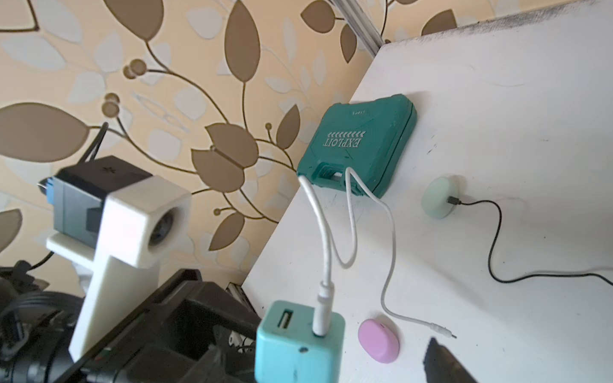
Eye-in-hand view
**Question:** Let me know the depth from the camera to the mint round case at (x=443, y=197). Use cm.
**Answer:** about 41.6 centimetres

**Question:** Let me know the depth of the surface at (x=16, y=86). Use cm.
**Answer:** about 49.7 centimetres

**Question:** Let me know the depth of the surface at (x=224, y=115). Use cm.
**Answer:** about 67.2 centimetres

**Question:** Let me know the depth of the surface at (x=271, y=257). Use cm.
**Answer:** about 68.3 centimetres

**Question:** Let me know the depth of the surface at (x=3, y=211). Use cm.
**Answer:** about 51.9 centimetres

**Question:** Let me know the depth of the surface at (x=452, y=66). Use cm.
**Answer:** about 53.9 centimetres

